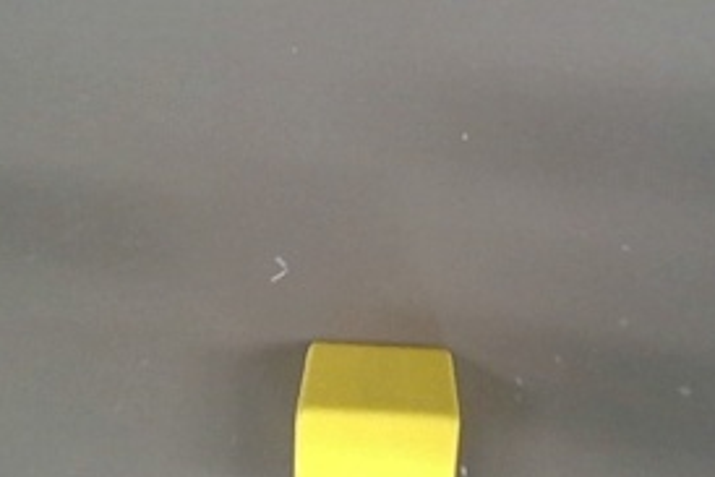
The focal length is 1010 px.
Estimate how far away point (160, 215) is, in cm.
34.0
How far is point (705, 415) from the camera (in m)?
0.362
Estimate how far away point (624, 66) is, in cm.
32.7
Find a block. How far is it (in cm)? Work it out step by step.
Location: (374, 449)
Opposite edges: (292, 447), (457, 453)
Apparent span = √((457 - 292)² + (453 - 447)²) = 165 px
Actual span ≈ 5.0 cm
Distance from the camera = focal length · actual span / apparent span = 1010 · 5.0 / 165 = 30.6 cm
